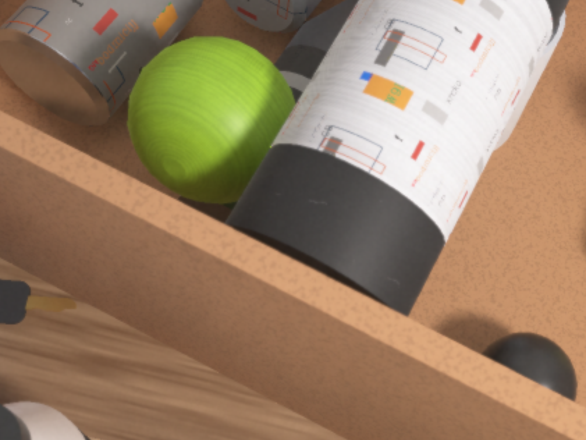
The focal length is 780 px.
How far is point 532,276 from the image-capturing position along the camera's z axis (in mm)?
463

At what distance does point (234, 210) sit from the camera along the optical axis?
329 millimetres

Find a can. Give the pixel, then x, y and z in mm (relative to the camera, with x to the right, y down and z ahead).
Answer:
(100, 20), at (-104, -110, 449)

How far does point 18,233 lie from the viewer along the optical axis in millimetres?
394

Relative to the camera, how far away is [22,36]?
0.439 meters

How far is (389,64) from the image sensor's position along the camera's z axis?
0.318m
